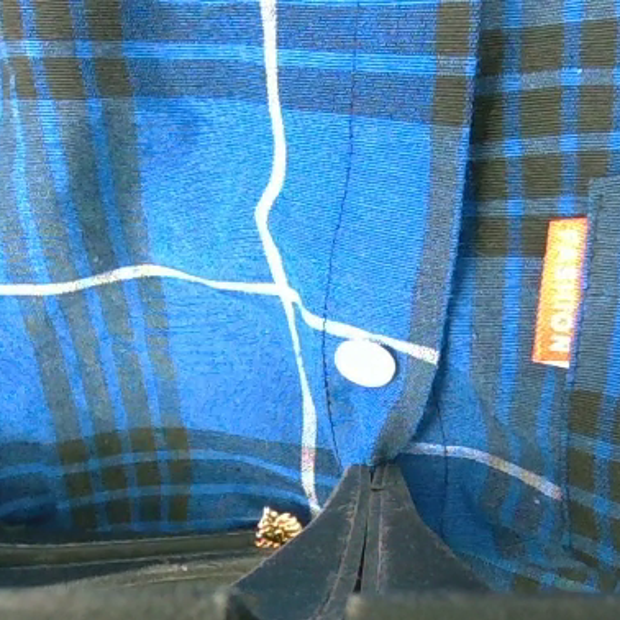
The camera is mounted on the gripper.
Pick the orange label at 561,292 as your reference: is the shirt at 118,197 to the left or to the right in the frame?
left
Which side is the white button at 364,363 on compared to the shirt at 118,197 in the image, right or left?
right
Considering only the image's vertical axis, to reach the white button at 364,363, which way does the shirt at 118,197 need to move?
down
